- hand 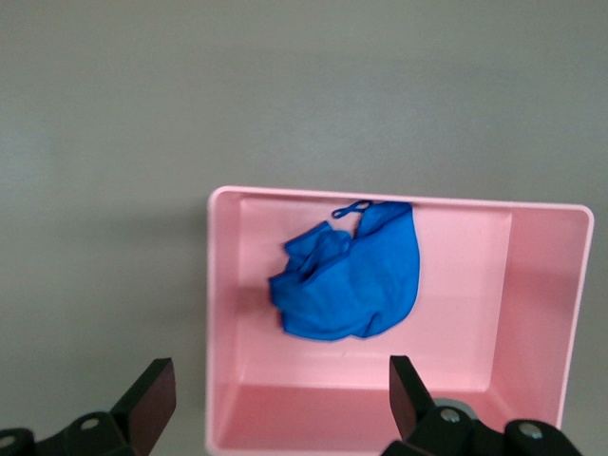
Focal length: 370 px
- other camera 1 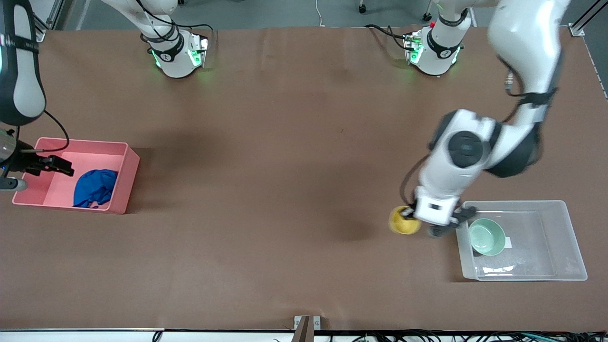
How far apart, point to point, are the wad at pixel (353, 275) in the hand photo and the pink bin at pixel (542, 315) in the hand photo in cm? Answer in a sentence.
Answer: A straight line from the wad at pixel (353, 275) in the hand photo to the pink bin at pixel (542, 315) in the hand photo would be 19.0 cm long.
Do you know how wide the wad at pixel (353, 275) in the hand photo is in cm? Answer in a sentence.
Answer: The width of the wad at pixel (353, 275) in the hand photo is 16.1 cm.
